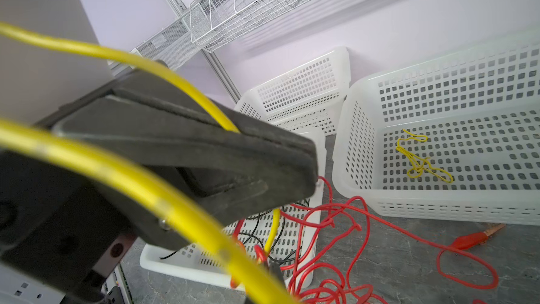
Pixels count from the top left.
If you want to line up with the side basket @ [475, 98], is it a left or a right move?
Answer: Hmm, right.
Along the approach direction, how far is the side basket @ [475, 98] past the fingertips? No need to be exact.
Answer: That'd be 28 cm.
